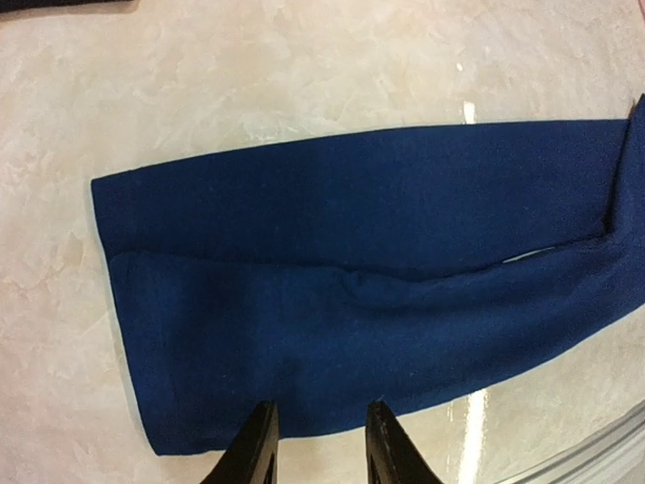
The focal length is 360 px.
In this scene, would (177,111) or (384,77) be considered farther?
(384,77)

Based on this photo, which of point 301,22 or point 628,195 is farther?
point 628,195

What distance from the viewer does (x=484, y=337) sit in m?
0.246

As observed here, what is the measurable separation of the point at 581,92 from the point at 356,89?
247mm

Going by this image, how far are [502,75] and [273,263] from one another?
0.777ft

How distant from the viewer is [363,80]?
225 mm

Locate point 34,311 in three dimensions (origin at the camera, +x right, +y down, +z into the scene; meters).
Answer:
(-0.191, 0.047, 0.182)

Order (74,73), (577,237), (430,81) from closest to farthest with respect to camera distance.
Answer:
(74,73) < (430,81) < (577,237)

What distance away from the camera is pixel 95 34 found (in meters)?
0.186

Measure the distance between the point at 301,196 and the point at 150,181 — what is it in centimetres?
9.3

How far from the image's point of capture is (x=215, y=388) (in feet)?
0.676

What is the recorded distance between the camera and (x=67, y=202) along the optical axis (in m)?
0.187

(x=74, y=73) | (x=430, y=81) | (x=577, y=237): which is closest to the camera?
(x=74, y=73)

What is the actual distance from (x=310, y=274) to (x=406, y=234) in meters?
0.068

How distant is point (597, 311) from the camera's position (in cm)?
27.4

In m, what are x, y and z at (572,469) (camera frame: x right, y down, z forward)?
(0.286, 0.263, 0.284)

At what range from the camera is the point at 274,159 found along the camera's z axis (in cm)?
21.2

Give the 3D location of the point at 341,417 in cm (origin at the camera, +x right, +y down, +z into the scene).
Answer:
(1.3, 11.8, 22.3)

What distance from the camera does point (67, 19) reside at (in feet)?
0.590

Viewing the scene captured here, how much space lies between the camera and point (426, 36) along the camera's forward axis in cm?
23.6

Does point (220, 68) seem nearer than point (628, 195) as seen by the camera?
Yes

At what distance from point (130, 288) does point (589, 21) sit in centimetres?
52.5

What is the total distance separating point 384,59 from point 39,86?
0.246 metres
